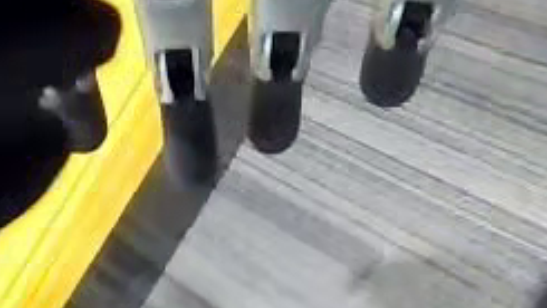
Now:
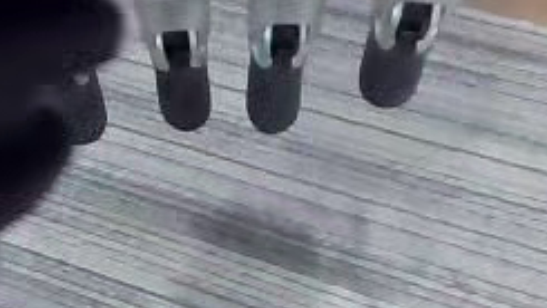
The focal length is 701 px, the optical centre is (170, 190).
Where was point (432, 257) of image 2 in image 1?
out of view
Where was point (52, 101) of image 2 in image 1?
on the gripper
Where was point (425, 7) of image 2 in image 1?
on the gripper
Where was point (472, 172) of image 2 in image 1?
out of view
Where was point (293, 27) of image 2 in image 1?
on the gripper
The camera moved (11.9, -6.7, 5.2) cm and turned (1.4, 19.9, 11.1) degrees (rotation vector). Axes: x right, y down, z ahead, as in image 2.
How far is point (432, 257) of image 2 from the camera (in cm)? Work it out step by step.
Match in image 1: out of view, so can't triangulate
Estimated depth ~ 51.3 cm
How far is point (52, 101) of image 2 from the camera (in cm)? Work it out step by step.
Match in image 1: it moves with the camera, so can't triangulate
Estimated depth ~ 6.9 cm
